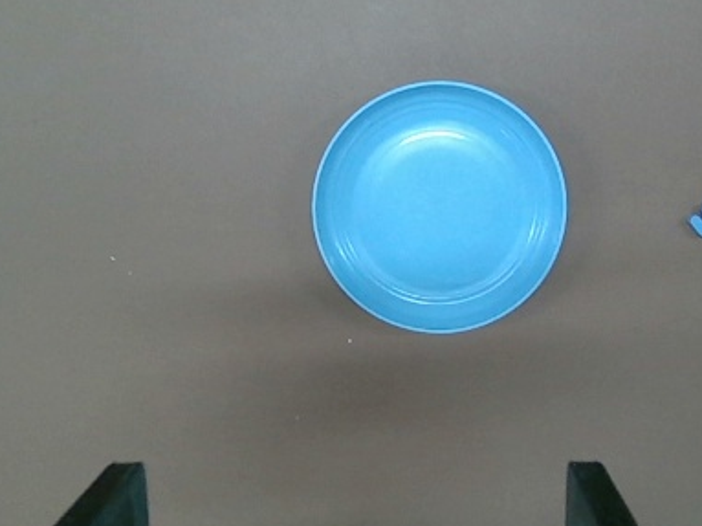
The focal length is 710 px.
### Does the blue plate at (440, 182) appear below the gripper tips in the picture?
No.

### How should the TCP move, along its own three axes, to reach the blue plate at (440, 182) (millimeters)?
Right: 39 mm; up: 48 mm; forward: 408 mm.

